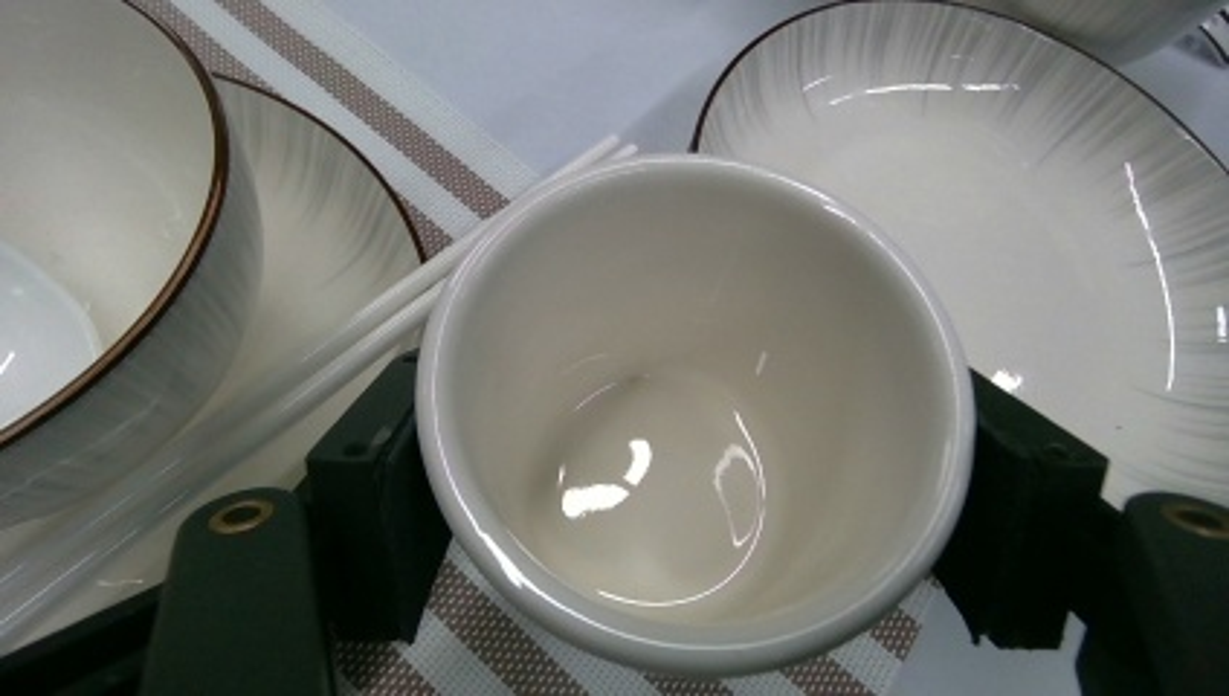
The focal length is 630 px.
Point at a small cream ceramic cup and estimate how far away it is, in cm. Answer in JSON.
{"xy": [697, 398], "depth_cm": 12.1}
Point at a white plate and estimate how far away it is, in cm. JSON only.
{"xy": [1018, 166], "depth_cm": 22.1}
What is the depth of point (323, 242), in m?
0.18
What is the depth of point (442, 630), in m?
0.15
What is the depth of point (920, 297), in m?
0.08
